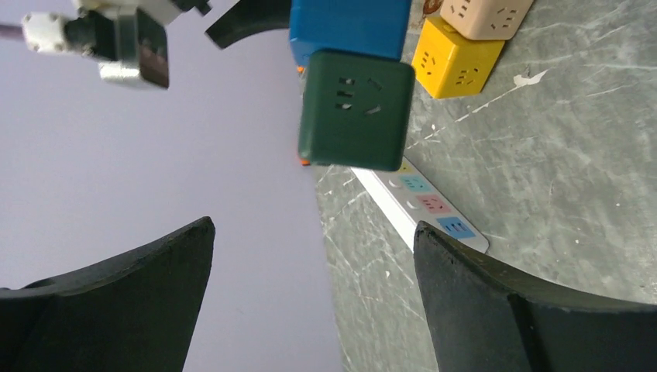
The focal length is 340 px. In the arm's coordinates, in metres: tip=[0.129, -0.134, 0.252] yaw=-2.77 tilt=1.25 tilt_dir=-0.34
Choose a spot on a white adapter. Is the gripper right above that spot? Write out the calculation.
White adapter: pixel (411, 201)
Going straight down, the gripper lands at: (626, 185)
Offset right in the image ~ -0.172 m
Offset up in the image ~ -0.050 m
Image right, in the arm's axes = (cos(yaw), sin(yaw)) = (cos(-2.77), sin(-2.77)) = (-0.932, -0.363)
Image up, in the arm's axes = (-sin(yaw), cos(yaw)) = (0.363, -0.932)
Move = offset right * image right + offset up * image up = -0.172 * (-0.932, -0.363) + (-0.050) * (0.363, -0.932) = (0.142, 0.109) m
Target = tip + move = (0.129, -0.134) + (0.142, 0.109) = (0.271, -0.025) m
Distance to move = sqrt(0.142**2 + 0.109**2) = 0.179 m
Lined up (within 0.02 m)? 0.179 >= 0.02, so no
